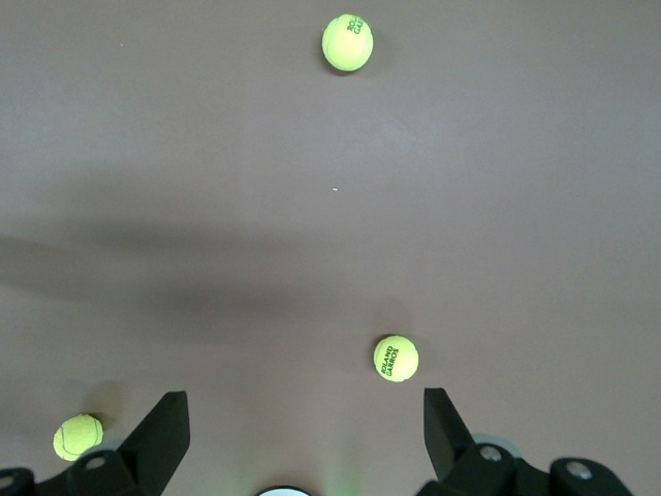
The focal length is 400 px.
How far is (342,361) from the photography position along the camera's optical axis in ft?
2.145

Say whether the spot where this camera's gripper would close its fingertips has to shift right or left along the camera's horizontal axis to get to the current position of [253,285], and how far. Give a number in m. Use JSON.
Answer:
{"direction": "left", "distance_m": 0.114}

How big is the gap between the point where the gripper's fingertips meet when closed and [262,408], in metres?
0.554

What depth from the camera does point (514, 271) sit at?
0.632 m

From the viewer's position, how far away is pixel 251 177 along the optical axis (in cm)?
59.7

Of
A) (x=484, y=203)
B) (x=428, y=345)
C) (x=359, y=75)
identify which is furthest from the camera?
(x=428, y=345)

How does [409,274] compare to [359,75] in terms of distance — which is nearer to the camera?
[359,75]

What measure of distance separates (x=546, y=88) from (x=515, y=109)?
53 mm

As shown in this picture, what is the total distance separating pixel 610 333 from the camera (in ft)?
2.149

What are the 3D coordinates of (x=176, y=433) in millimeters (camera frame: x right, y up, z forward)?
(-56, -65, 141)

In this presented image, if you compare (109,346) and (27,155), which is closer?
(27,155)

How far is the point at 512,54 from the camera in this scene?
1.881ft

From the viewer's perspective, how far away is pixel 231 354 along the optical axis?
648mm

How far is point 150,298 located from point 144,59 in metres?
0.354

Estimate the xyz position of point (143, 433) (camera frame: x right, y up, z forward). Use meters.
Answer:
(-0.057, -0.055, 0.118)

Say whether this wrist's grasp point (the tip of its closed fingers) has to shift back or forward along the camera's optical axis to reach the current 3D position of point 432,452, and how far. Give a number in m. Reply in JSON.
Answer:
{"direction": "back", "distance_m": 0.027}

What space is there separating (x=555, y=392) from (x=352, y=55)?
62.7 centimetres

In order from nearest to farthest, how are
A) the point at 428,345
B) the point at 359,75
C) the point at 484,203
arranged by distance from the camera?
the point at 359,75
the point at 484,203
the point at 428,345

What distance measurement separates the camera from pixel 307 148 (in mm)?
591

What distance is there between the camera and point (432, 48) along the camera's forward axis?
0.570 m

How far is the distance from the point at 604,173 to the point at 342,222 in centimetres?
40.9

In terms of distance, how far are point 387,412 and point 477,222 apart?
34.8 centimetres

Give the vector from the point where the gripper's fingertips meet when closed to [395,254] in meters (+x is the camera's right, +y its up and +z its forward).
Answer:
(0.107, 0.052, 0.460)

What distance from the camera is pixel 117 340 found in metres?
0.640

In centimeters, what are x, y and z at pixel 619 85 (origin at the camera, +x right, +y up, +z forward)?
(42.2, 24.3, 58.4)

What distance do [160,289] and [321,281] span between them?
25.4 centimetres
